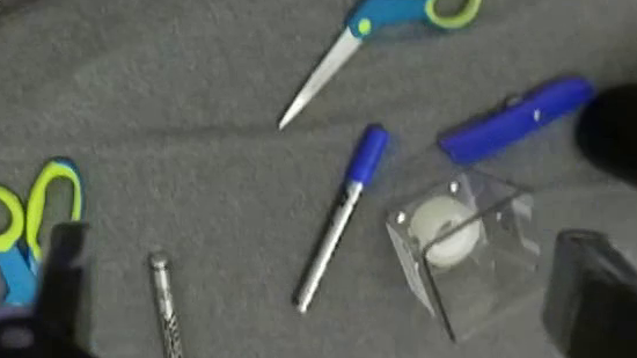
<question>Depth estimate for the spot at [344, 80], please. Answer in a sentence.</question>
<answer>In this image, the depth of the spot at [344, 80] is roughly 65.2 cm.</answer>
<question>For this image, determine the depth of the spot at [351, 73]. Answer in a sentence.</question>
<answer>The spot at [351, 73] is at a depth of 65.2 cm.</answer>
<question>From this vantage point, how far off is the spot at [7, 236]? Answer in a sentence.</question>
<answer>The distance from the camera to the spot at [7, 236] is 57.1 cm.</answer>
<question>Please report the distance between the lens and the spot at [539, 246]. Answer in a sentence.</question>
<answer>The depth of the spot at [539, 246] is 74.8 cm.</answer>
